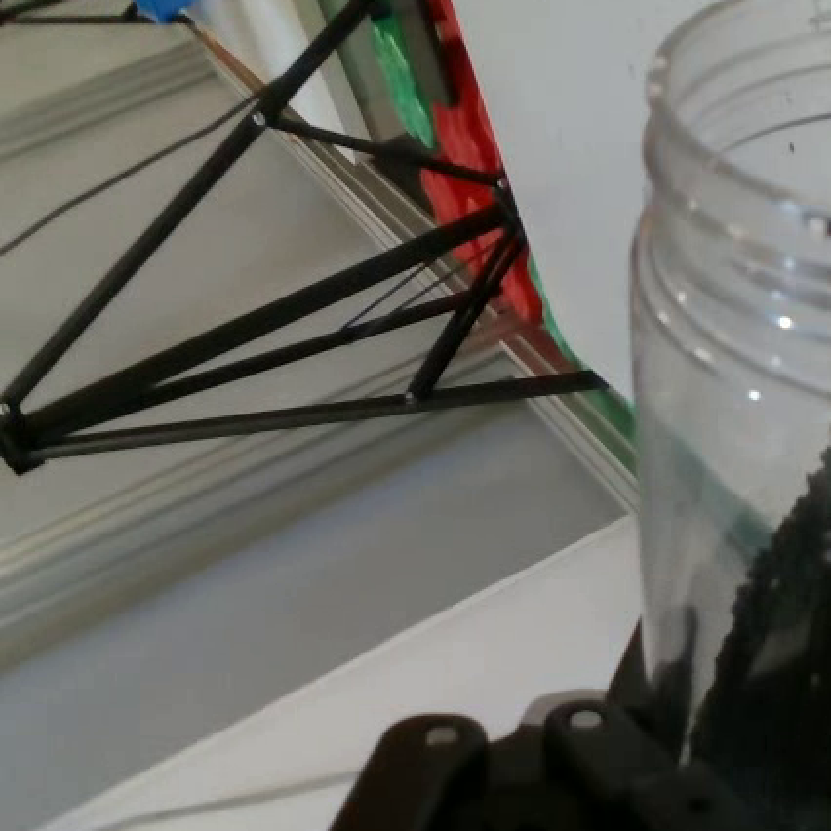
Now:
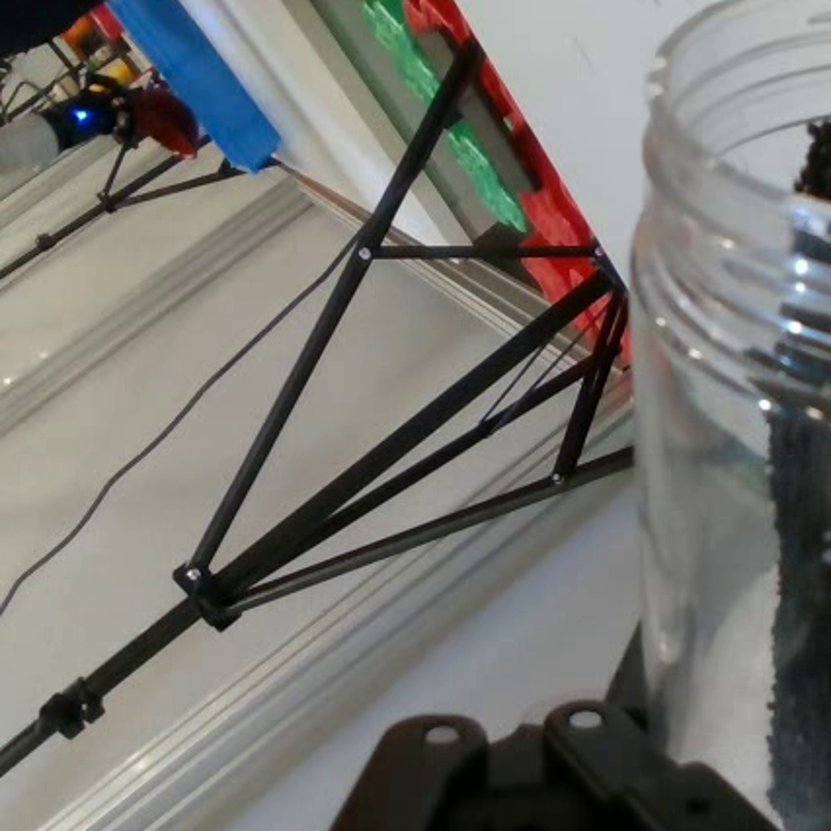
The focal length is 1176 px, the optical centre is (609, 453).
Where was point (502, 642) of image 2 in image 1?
[314, 553]
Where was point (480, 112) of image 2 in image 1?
[412, 11]
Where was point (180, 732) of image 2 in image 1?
out of view
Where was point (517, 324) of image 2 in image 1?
[397, 238]
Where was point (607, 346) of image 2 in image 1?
[487, 284]
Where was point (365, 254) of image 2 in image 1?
[260, 120]
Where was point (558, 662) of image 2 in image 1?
[368, 583]
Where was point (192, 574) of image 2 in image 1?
[0, 408]
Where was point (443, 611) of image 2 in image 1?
[261, 510]
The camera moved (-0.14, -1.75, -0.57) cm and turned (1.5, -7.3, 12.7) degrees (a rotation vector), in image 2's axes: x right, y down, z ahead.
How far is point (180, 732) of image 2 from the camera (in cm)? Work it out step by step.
Match in image 1: out of view, so can't triangulate
Estimated depth ≈ 120.4 cm
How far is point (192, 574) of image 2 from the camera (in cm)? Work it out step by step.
Match in image 1: (0, 408)
Lens distortion: small
With the camera's turn undone = (0, 408) rotated by (-1.5, 7.3, -12.7) degrees = (186, 552)
Shift in y = 552 - 574 = -22 px
Pixels from centre = 552 - 453 = 99 px
Depth = (focal length · move down - pixels from centre · move ahead) / shift = (1176 · (-1.75) - 99 · (-0.57)) / (-22) = (-2058 - (-56.43)) / (-22) = -2001.57 / (-22) = 91.0 cm
